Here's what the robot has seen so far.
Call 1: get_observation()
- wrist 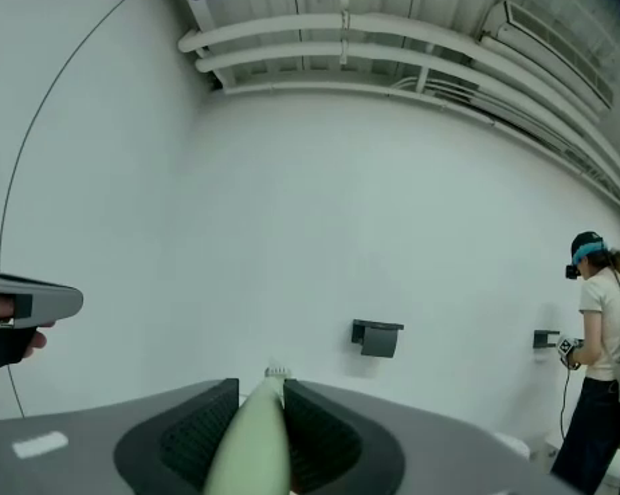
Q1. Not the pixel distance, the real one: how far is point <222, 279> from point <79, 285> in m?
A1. about 0.600 metres

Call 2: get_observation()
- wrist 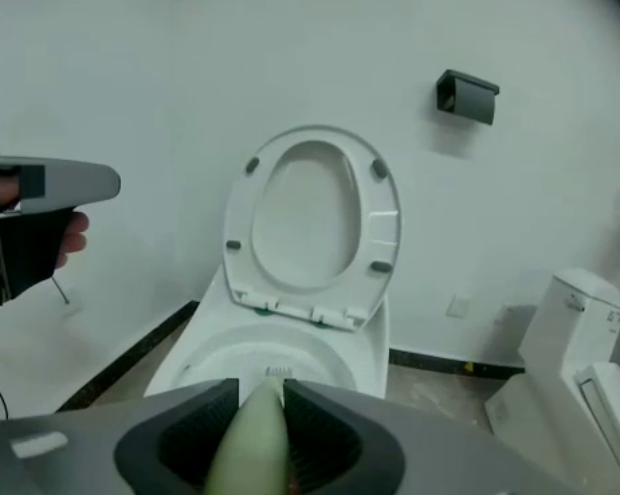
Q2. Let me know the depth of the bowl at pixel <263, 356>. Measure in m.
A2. about 0.410 metres

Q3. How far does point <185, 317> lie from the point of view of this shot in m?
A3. about 0.935 metres

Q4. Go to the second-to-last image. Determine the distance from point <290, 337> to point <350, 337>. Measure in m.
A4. about 0.251 metres

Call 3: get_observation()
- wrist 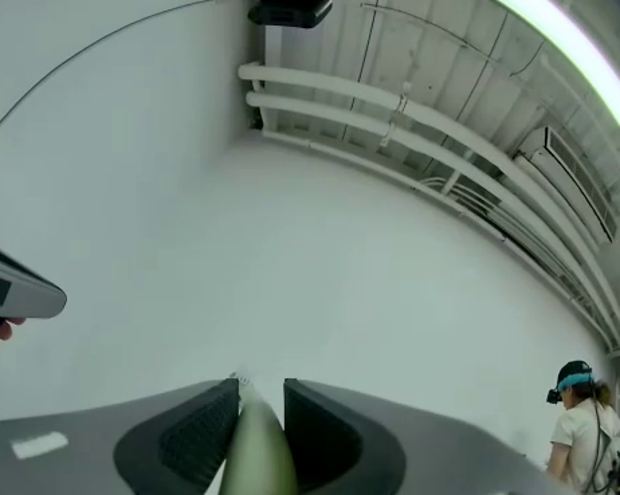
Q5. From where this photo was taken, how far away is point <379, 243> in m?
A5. about 1.084 metres

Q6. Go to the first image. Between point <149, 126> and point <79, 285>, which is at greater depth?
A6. point <149, 126>

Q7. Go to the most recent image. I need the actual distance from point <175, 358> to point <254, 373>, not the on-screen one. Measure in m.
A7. about 0.306 metres

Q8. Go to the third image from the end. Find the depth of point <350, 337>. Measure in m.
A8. about 0.794 metres

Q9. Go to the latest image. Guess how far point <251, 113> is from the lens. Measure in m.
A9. about 1.480 metres

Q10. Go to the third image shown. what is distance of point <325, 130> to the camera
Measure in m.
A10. about 1.662 metres

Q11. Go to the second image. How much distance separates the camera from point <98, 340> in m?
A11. about 0.422 metres

